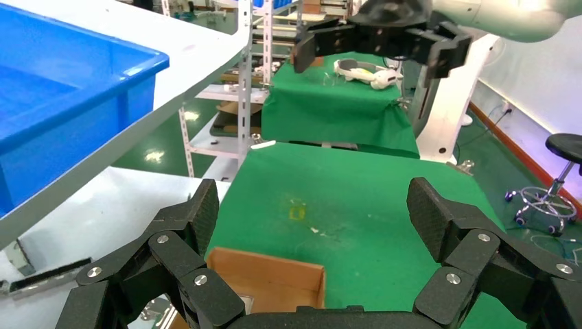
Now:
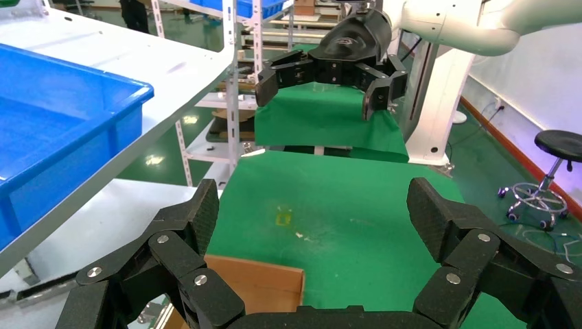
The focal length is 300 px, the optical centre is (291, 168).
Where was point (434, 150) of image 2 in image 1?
[442, 151]
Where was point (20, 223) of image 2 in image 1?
[13, 195]
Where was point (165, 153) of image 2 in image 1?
[167, 147]
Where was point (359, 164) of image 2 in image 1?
[374, 159]
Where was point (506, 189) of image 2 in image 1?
[514, 193]
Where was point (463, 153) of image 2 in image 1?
[469, 156]
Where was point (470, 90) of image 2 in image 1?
[476, 92]
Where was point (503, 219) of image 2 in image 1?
[510, 223]
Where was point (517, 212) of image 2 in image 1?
[525, 216]
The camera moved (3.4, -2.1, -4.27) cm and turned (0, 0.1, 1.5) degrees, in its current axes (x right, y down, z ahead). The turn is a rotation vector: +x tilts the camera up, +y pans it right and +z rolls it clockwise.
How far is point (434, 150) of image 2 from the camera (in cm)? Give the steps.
Match in image 1: (442, 151)
Lens distortion: small
Corrected for the turn = (442, 151) rotated by (0, -0.1, -1.5) degrees = (441, 147)
Disparity in x = 441 - 434 = 7 px, too small to triangulate
Depth by eye ≈ 246.5 cm
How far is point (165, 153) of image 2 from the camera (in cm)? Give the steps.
Match in image 1: (167, 147)
Lens distortion: small
Corrected for the turn = (167, 147) rotated by (0, -0.1, -1.5) degrees = (166, 150)
Disparity in y = 150 - 153 = -3 px, too small to triangulate
Depth by eye ≈ 262.0 cm
